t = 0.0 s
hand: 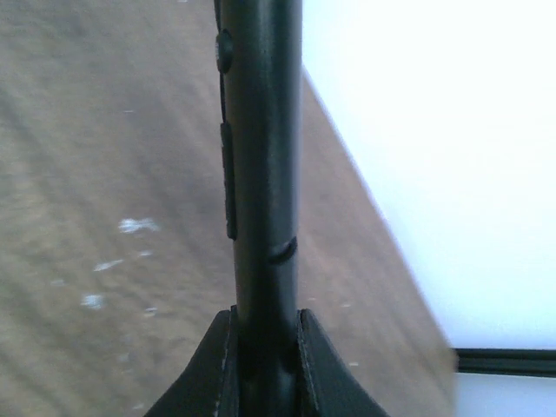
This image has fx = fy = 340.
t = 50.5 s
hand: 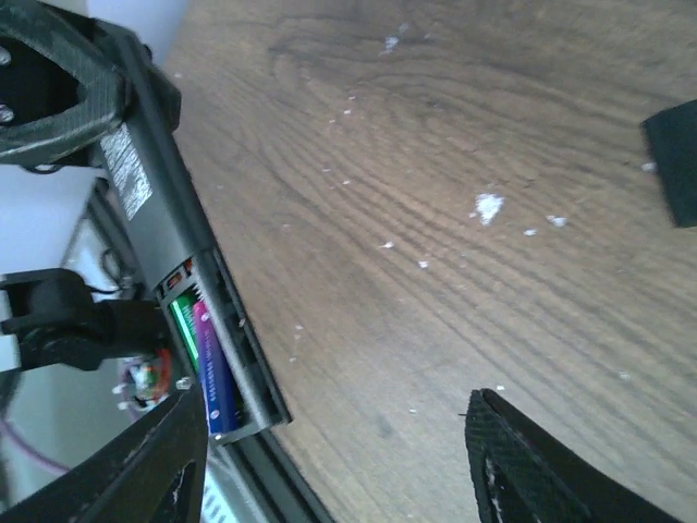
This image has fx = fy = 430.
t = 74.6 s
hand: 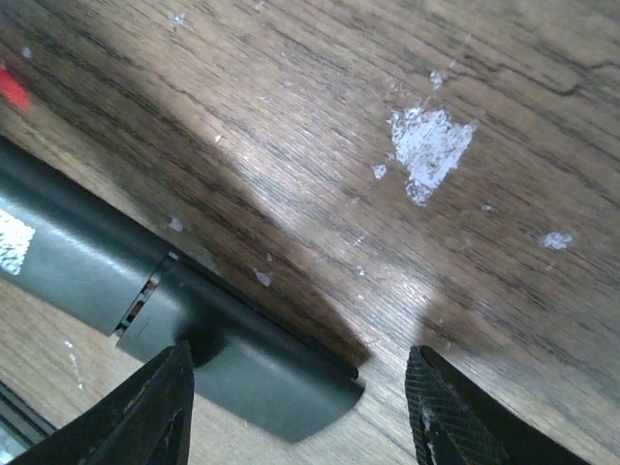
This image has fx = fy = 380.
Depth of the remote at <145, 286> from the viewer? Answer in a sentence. I'd say 93 mm.
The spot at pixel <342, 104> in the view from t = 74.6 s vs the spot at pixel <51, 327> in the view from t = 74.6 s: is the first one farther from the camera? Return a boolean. False
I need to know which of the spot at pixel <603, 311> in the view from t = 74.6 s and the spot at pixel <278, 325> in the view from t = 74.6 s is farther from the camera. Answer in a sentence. The spot at pixel <278, 325> in the view from t = 74.6 s lies farther out.
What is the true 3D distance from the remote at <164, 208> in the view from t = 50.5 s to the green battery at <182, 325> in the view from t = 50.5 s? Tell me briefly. Close to 40 mm.
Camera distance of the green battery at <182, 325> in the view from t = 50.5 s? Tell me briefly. 146 mm, roughly.
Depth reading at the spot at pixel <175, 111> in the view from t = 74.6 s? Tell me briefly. About 101 mm.
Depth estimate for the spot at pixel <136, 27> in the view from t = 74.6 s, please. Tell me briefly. Estimated at 96 mm.
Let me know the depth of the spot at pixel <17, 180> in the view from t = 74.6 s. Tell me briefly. Looks like 85 mm.
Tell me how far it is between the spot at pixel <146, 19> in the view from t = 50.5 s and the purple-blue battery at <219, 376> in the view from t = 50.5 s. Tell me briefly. About 617 mm apart.
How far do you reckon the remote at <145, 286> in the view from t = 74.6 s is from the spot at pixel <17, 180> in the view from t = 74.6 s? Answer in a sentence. They're about 37 mm apart.
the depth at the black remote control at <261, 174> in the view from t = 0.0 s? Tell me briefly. About 61 mm.
